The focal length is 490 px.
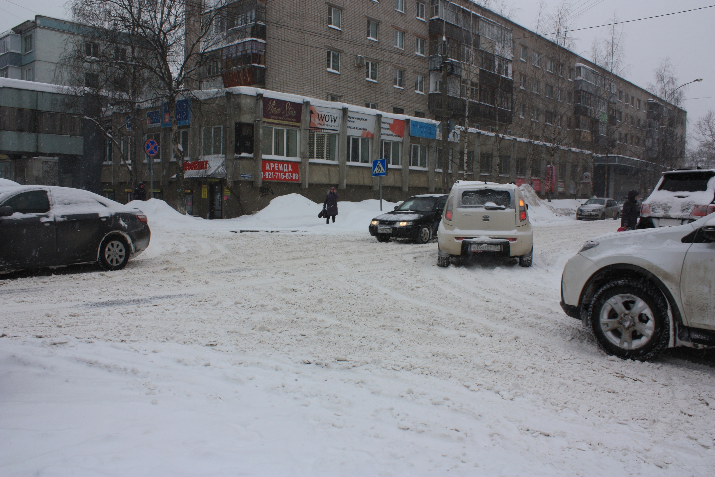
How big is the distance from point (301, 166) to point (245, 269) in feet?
59.2

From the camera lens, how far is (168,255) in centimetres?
1117

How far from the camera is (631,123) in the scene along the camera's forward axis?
6756 cm

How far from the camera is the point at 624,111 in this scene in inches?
2689

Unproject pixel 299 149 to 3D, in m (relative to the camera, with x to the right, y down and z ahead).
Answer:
(-3.17, -4.85, 26.92)

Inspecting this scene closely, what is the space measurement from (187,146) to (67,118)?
15.6 meters

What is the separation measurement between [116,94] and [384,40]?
18700 mm

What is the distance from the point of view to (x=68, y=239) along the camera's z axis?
845 centimetres

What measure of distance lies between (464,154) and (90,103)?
83.0 feet

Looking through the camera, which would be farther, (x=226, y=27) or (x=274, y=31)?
(x=274, y=31)

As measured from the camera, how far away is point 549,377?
4062 mm

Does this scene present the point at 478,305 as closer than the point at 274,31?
Yes

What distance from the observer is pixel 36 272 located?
28.2 ft

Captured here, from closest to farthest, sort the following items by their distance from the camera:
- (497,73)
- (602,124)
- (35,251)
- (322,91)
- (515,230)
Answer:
(35,251)
(515,230)
(322,91)
(497,73)
(602,124)

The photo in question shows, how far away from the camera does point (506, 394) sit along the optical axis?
3.67m

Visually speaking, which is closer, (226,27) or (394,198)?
(226,27)

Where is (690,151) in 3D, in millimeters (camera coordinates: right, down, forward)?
(38469, -10106, 57188)

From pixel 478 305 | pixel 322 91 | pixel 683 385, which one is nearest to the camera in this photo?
pixel 683 385

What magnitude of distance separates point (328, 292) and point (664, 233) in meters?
4.32

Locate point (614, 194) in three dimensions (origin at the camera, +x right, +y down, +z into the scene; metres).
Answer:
(32.17, -5.53, 61.97)

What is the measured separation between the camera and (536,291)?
7637 mm

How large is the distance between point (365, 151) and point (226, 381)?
2757 cm

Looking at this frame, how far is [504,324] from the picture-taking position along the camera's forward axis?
18.6 ft
